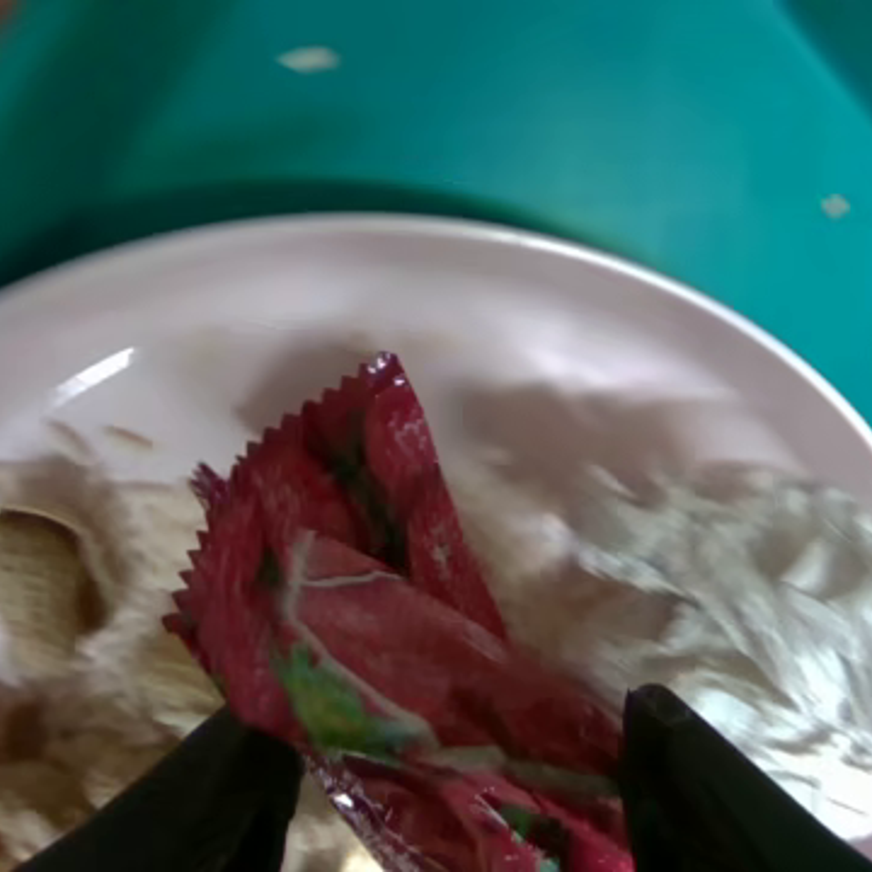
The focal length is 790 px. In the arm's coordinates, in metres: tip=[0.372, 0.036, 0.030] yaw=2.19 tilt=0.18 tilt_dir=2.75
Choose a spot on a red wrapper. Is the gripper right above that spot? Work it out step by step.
Red wrapper: at (335, 621)
Going straight down, the gripper lands at: (459, 716)
Offset right in the image ≈ -0.014 m
Offset up in the image ≈ 0.016 m
Image right, in the arm's axes = (cos(yaw), sin(yaw)) = (cos(2.19), sin(2.19)) = (-0.580, 0.814)
Image up, in the arm's axes = (-sin(yaw), cos(yaw)) = (-0.814, -0.580)
Move = offset right × image right + offset up × image up = -0.014 × (-0.580, 0.814) + 0.016 × (-0.814, -0.580) = (-0.005, -0.021) m
Goal = tip + move = (0.372, 0.036) + (-0.005, -0.021) = (0.367, 0.015) m
Distance to move = √((-0.005)² + (-0.021)²) = 0.022 m
Lined up (within 0.02 m)? 0.022 ≥ 0.02, so no
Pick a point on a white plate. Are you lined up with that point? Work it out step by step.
White plate: at (175, 337)
Going straight down, the gripper lands at: (459, 716)
Offset right in the image ≈ -0.033 m
Offset up in the image ≈ 0.041 m
Image right, in the arm's axes = (cos(yaw), sin(yaw)) = (cos(2.19), sin(2.19)) = (-0.580, 0.814)
Image up, in the arm's axes = (-sin(yaw), cos(yaw)) = (-0.814, -0.580)
Move = offset right × image right + offset up × image up = -0.033 × (-0.580, 0.814) + 0.041 × (-0.814, -0.580) = (-0.014, -0.051) m
Goal = tip + move = (0.372, 0.036) + (-0.014, -0.051) = (0.358, -0.015) m
Distance to move = √((-0.014)² + (-0.051)²) = 0.053 m
Lined up (within 0.02 m)? 0.053 ≥ 0.02, so no
